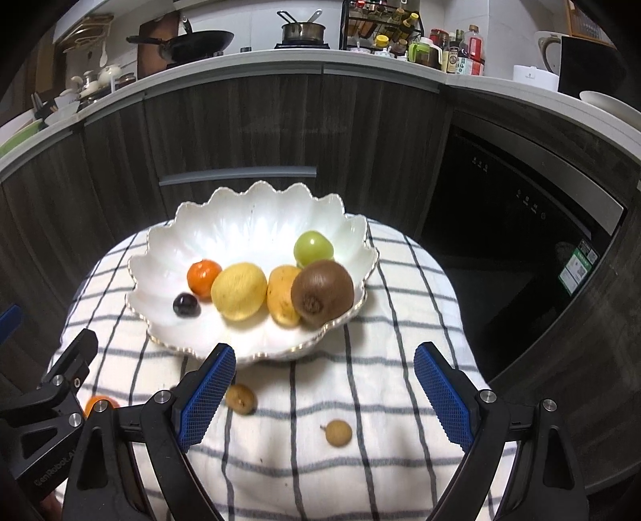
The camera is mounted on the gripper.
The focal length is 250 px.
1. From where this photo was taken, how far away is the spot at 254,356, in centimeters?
17.3
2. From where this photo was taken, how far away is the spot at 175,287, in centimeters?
26.7
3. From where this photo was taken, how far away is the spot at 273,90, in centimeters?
55.1
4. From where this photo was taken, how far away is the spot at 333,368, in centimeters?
22.7
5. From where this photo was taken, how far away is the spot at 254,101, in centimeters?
57.0
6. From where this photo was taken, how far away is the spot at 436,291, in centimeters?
30.7
